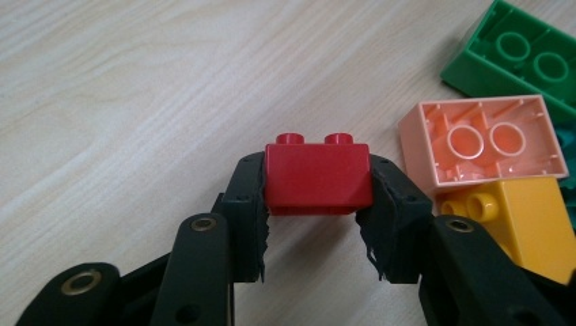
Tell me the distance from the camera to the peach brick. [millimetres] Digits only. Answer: 108
